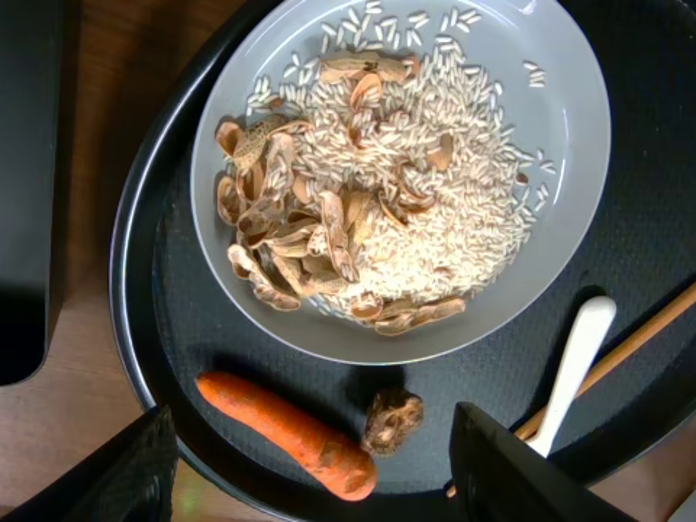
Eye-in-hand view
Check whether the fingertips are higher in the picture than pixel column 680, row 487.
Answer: yes
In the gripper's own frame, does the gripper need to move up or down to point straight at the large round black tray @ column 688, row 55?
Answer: up
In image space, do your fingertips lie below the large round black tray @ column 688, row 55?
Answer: yes
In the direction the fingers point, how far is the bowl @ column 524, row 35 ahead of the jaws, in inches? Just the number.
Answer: 5.8
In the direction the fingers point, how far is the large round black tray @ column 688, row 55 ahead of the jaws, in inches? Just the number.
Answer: 6.4
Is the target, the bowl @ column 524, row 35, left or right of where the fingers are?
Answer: right
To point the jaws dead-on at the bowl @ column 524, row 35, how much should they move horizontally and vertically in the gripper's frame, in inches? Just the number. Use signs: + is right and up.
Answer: [3.4, 2.8]
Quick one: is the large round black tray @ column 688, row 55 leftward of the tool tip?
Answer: no
